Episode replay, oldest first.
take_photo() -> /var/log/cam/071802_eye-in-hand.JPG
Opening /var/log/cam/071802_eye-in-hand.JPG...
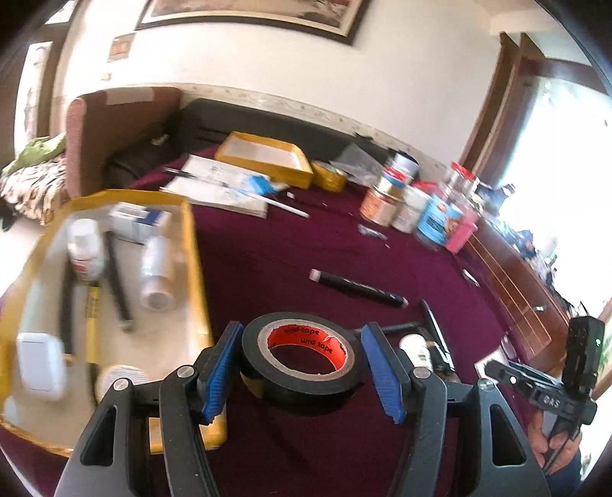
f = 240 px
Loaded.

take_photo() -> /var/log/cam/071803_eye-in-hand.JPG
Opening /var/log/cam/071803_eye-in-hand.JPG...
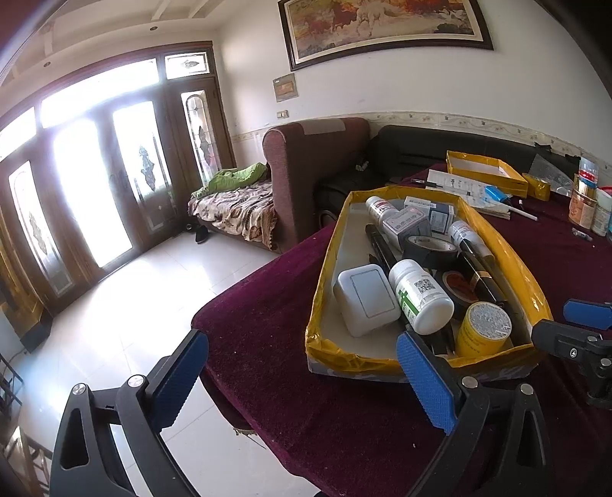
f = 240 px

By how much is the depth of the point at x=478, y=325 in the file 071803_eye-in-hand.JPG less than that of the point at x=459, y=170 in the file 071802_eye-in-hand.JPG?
321 millimeters

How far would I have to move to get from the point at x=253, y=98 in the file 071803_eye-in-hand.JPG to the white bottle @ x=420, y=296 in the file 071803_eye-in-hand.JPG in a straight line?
3041 millimeters

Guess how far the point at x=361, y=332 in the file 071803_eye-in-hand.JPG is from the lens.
160 millimeters

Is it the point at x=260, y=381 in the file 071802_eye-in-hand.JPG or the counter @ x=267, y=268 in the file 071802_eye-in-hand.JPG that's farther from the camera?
the counter @ x=267, y=268 in the file 071802_eye-in-hand.JPG

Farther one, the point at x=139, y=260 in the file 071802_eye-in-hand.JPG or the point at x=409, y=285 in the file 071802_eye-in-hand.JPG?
the point at x=409, y=285 in the file 071802_eye-in-hand.JPG

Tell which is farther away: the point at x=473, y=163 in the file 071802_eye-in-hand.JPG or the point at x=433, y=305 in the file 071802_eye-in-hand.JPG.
the point at x=473, y=163 in the file 071802_eye-in-hand.JPG

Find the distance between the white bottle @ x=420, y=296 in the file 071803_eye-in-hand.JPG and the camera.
141 millimeters

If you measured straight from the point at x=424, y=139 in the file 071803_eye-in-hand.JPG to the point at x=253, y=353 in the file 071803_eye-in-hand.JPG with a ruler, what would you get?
1733 millimeters

